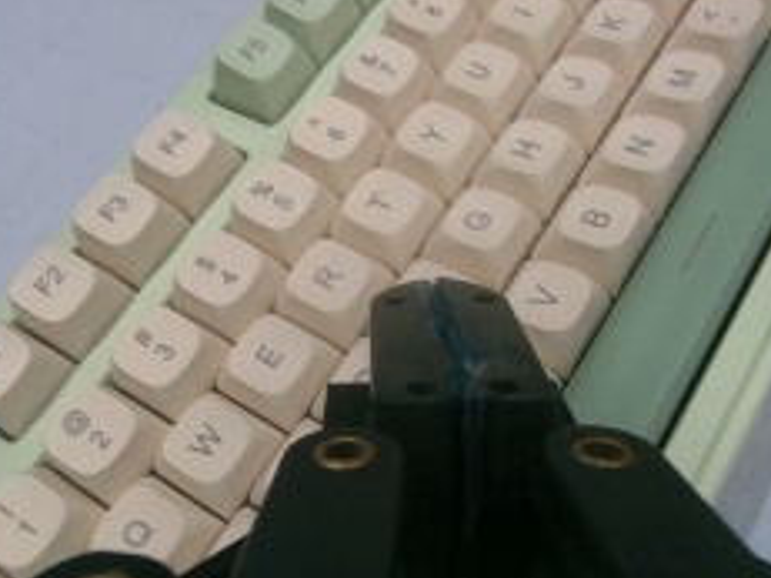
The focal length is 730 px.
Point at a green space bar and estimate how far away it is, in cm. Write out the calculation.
Position in the image: (642, 362)
Edge pixels: (672, 207), (760, 254)
Size in pixels = sqrt((760 - 672)^2 + (254 - 207)^2) = 100 px
True size ≈ 1.8 cm
Depth = focal length * true size / size in pixels = 730 * 1.8 / 100 = 13.1 cm
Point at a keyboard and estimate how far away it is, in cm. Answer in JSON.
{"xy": [592, 148], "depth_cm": 14.4}
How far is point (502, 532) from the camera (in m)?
0.087
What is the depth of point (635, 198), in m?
0.135
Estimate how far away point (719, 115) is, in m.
0.143
